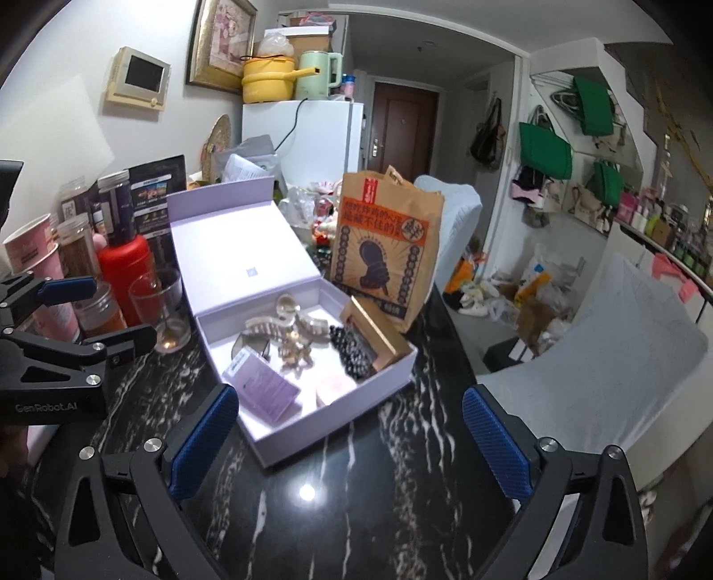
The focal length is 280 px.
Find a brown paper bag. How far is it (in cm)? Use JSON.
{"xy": [384, 250], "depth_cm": 40.4}
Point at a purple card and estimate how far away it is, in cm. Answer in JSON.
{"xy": [261, 387], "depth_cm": 29.5}
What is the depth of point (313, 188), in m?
0.94
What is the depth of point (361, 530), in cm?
19.6
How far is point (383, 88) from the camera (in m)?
2.87
